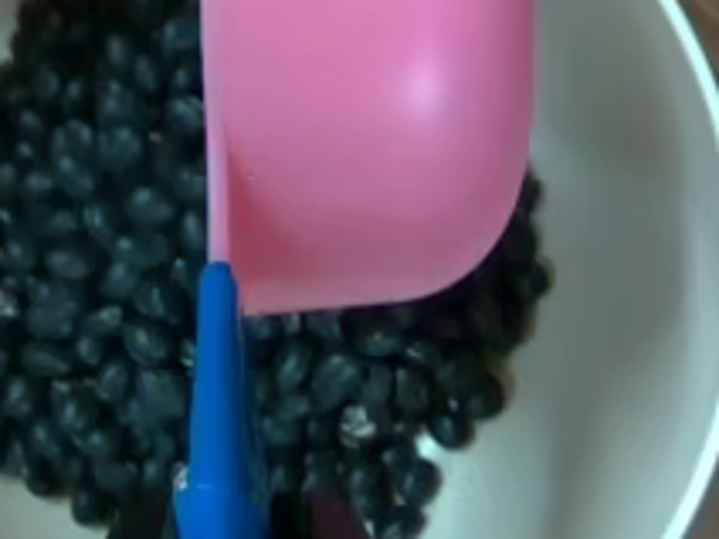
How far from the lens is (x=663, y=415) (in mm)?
186

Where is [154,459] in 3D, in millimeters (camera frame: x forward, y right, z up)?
(224, -42, -38)

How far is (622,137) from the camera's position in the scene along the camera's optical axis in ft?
0.648

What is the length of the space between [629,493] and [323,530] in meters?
0.114

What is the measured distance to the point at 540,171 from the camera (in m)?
0.225

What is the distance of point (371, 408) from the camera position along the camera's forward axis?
0.732ft

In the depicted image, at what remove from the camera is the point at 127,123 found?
0.214 m

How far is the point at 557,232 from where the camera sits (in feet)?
0.738

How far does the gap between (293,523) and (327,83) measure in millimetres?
40

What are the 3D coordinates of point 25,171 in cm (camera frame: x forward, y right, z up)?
(21.7, -6.8, 2.0)

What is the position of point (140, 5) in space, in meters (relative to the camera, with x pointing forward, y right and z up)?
(0.218, -0.045, 0.054)

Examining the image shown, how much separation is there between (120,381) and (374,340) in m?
0.050

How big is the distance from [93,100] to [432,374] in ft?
0.289

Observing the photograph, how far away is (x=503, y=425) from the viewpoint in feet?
0.749

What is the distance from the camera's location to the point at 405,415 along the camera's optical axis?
229 mm

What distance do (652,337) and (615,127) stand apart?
0.121 feet

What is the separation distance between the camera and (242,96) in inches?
4.04

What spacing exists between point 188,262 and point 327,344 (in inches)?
1.24
